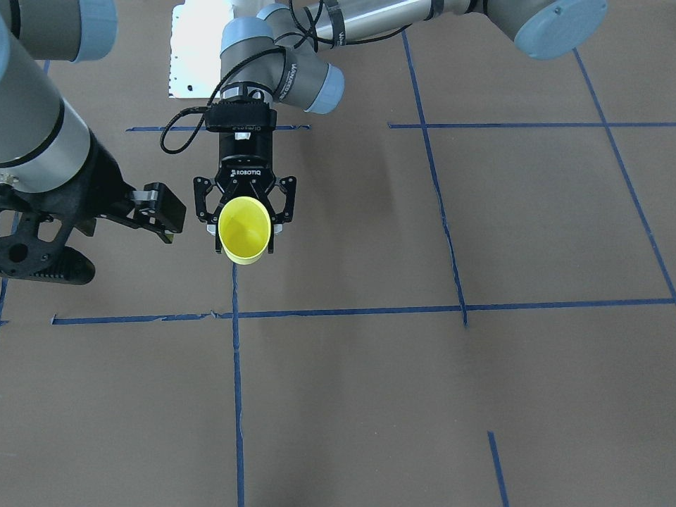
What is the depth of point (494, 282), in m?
0.88
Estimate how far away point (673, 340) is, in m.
0.85
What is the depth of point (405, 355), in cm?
81.7
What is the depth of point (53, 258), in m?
0.35
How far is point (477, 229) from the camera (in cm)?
92.4
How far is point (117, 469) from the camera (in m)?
0.73
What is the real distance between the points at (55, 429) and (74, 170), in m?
0.54
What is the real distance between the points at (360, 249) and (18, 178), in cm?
65.3
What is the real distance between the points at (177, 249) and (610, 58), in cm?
108.1
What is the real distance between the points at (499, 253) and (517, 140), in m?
0.28
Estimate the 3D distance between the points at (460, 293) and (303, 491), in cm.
43.3
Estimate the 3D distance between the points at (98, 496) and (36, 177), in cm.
56.1
